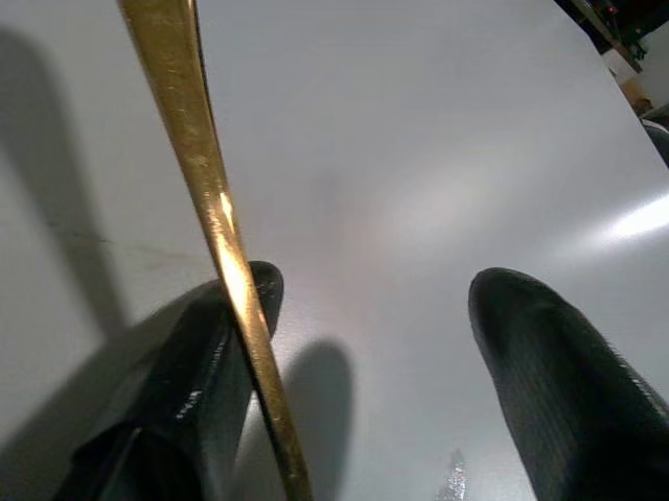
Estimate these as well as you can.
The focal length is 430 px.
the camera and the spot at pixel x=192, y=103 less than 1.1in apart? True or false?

False.

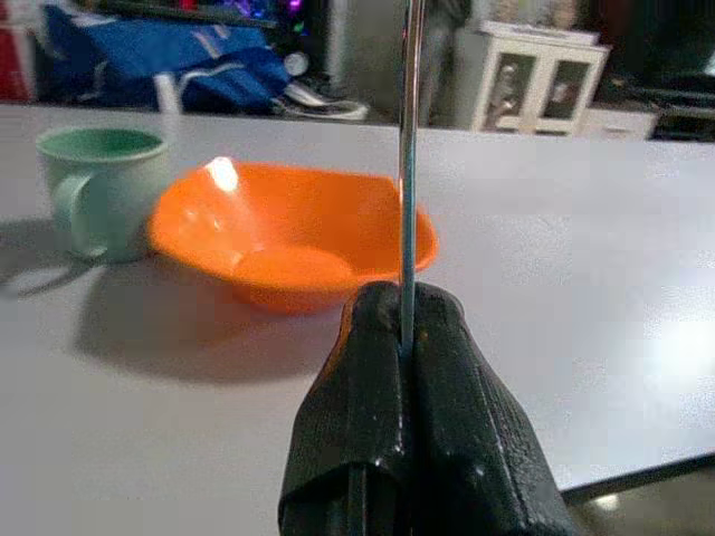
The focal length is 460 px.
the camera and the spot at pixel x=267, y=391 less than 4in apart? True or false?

False.

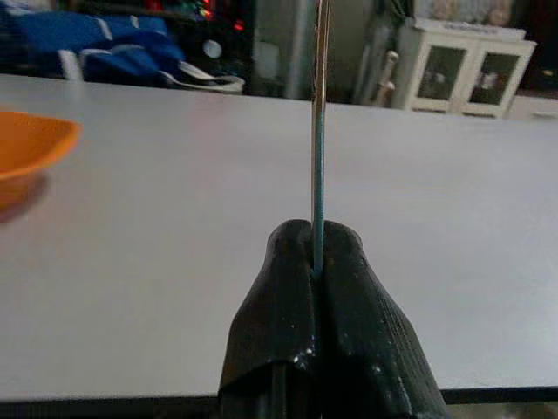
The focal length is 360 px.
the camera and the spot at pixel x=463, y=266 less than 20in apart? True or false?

True.

